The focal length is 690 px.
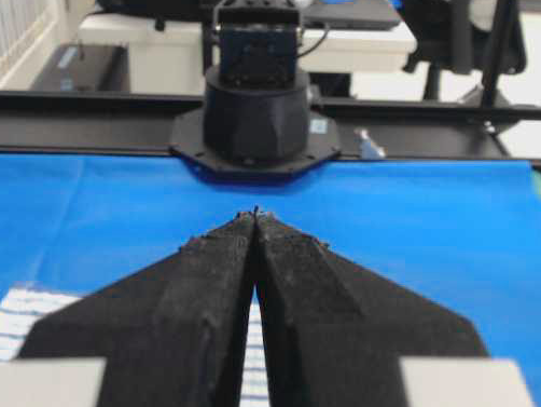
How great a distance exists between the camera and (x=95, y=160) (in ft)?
2.725

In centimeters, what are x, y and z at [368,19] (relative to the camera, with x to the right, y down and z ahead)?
(26.3, -49.5, 186.7)

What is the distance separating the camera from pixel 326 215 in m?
0.739

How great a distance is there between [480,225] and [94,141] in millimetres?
489

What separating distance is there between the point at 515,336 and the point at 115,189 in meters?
0.445

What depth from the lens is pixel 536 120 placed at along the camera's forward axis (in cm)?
101.2

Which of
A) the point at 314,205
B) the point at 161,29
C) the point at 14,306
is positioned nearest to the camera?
the point at 14,306

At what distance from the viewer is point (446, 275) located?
650 millimetres

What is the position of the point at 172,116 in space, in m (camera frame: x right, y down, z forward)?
(-0.139, -0.124, 0.973)

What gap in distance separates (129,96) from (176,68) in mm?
1078

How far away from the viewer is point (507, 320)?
59.6cm

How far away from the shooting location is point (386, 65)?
1.881m

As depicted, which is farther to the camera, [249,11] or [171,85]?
[171,85]

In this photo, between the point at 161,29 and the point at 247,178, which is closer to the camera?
the point at 247,178

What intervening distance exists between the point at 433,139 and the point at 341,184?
19.9cm

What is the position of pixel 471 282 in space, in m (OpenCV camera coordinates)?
(0.186, 0.073, 0.643)

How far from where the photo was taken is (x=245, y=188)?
2.574 ft

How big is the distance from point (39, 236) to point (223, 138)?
0.243 metres

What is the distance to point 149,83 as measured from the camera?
205.6 centimetres

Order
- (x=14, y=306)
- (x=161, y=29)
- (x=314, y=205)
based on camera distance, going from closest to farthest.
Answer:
(x=14, y=306) → (x=314, y=205) → (x=161, y=29)

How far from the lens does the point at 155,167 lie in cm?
82.2

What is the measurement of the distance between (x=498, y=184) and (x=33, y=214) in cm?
52.7

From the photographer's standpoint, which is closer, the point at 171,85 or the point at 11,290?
the point at 11,290
